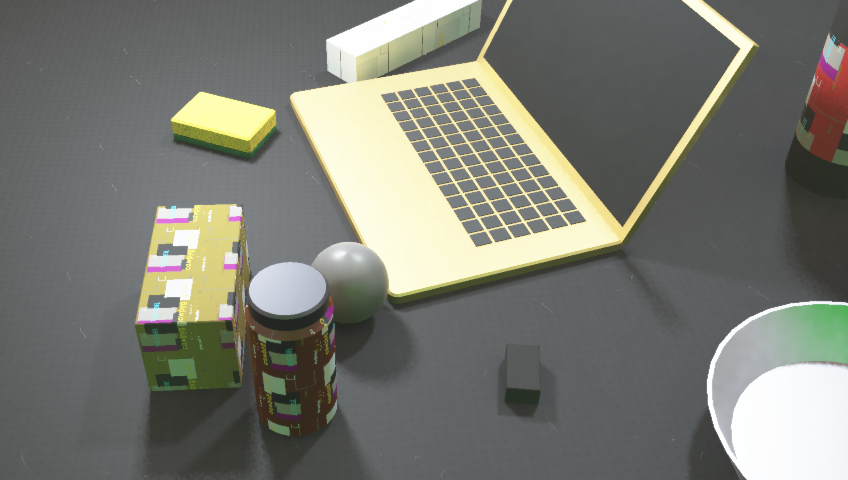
Which one is closer up, the ball at 353,280 or the box at 400,37?
=> the ball
How much depth separates the sponge at 224,124 from pixel 430,3?
=> 17.6 centimetres behind.
I want to know how far pixel 621,6 is from the camera.
=> Maybe 91.4 centimetres.
i need the depth for the jar at 292,348
=> Roughly 64.7 centimetres from the viewpoint.
Need to know the nearer one: pixel 468,41 or pixel 133,301.
=> Pretty sure it's pixel 133,301.
60 centimetres — is pixel 196,282 closer than that to the camera?
=> no
